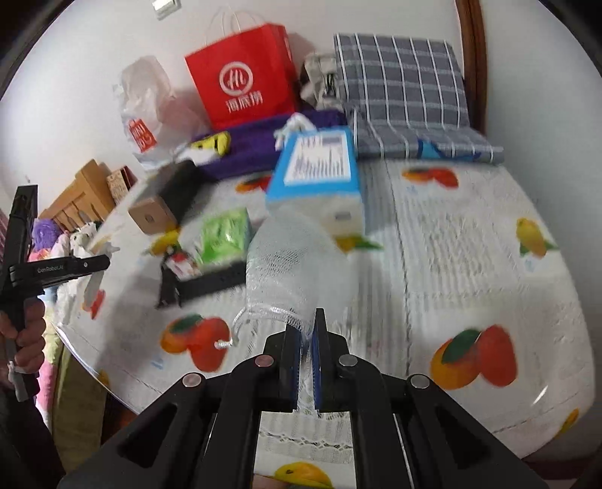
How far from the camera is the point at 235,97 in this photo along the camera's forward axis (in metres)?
0.442

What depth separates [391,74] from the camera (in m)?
0.324

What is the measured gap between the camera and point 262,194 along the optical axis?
1.037 feet

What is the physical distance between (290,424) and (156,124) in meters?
0.633

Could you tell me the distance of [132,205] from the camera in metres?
0.282

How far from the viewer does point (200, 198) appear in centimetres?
35.5

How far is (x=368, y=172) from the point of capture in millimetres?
300

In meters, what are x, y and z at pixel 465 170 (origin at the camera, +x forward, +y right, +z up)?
(0.270, 0.241, 0.128)

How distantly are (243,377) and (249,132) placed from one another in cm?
54.5

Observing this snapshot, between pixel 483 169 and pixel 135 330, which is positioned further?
pixel 483 169

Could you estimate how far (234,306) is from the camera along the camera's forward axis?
205mm

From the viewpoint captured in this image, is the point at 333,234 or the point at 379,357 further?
the point at 333,234

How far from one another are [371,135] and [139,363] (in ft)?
1.430

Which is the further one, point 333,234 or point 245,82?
point 245,82

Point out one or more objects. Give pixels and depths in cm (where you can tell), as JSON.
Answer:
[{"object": "white mesh bag", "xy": [297, 260]}, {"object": "blue tissue box", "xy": [316, 177], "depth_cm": 21.0}]

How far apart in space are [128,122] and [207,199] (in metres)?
0.406

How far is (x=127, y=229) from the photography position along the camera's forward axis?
36.4cm

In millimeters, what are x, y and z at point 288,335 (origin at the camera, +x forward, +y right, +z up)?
(96, -7, -34)
